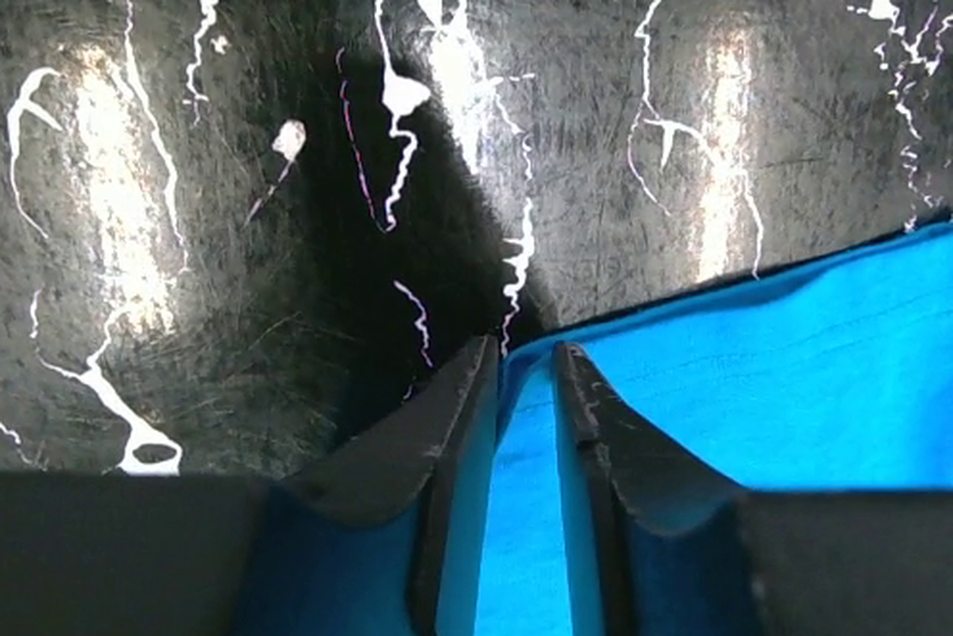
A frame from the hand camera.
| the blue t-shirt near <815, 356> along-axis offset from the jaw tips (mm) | 13 |
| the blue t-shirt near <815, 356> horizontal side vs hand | right |
